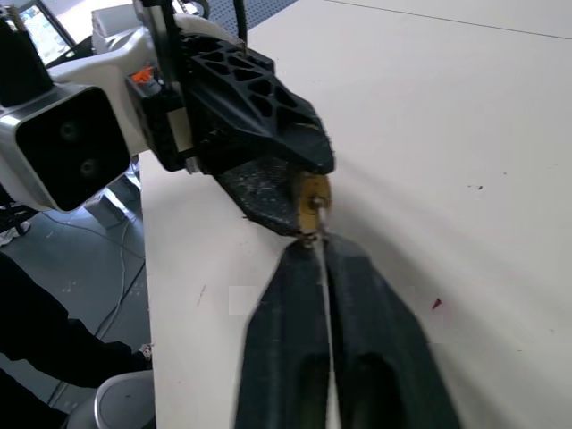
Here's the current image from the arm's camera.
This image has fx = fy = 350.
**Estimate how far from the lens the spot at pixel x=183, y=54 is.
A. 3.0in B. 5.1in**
B

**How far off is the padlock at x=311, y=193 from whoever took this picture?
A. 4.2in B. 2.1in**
A

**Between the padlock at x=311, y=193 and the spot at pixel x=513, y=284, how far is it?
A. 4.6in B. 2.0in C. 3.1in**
A

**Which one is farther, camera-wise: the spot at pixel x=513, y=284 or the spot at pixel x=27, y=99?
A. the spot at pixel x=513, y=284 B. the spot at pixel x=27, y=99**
A

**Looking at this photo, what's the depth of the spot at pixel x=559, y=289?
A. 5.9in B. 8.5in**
A

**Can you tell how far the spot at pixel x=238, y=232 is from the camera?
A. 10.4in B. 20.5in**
A

